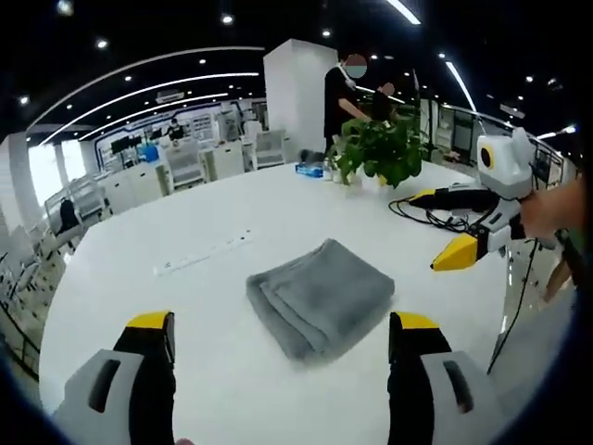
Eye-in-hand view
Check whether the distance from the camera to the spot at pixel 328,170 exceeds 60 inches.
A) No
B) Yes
A)

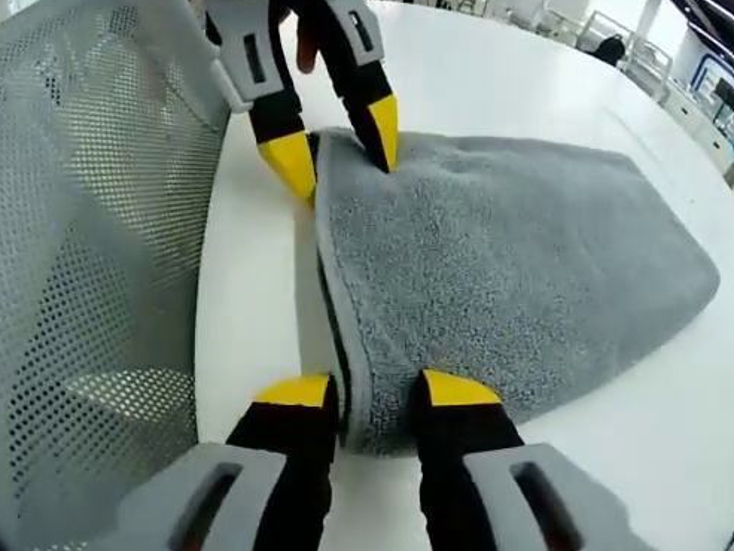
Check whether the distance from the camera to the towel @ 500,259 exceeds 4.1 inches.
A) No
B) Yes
B)

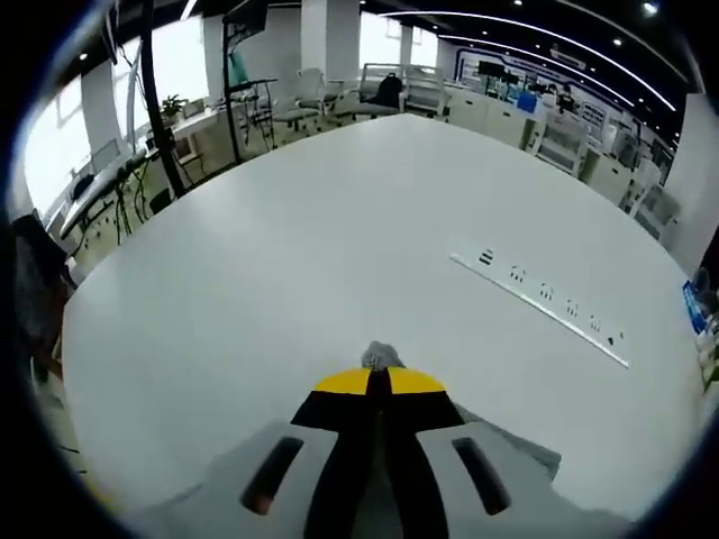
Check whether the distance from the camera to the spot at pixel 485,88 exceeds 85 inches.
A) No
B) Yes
B)

